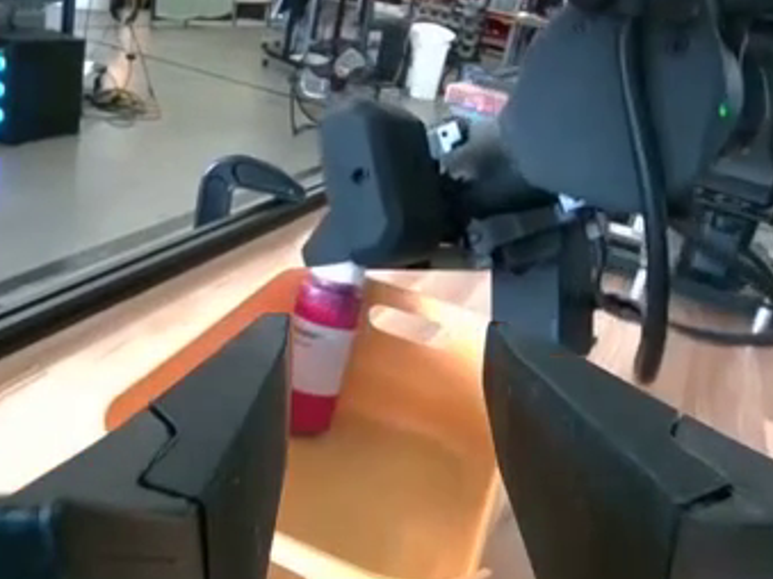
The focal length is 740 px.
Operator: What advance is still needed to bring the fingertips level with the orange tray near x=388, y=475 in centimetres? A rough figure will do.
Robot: roughly 22cm
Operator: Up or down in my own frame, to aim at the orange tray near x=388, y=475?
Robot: down
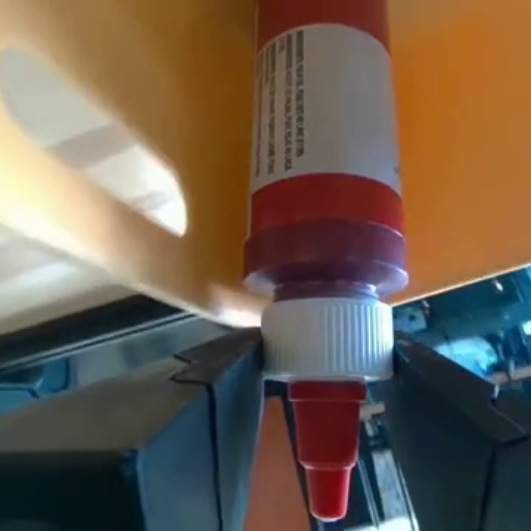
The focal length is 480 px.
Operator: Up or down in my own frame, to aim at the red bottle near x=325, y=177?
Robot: up
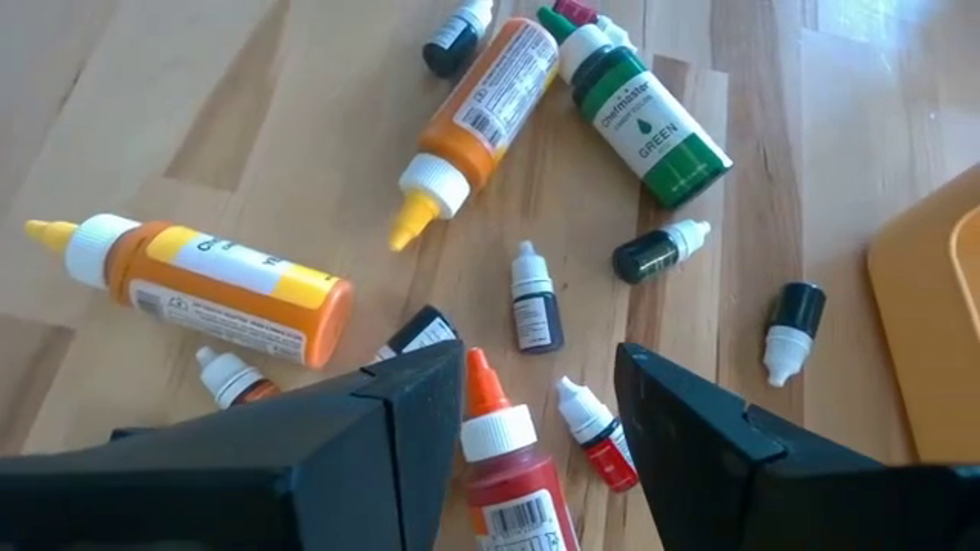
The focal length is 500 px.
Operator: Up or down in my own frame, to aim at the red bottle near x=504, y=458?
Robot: down
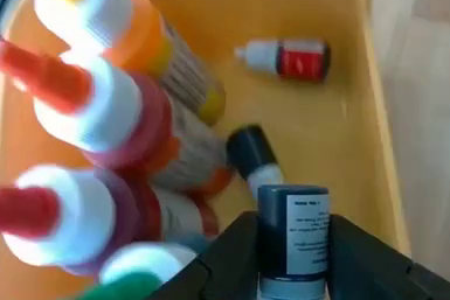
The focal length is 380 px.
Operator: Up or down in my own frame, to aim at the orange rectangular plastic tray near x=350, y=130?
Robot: up
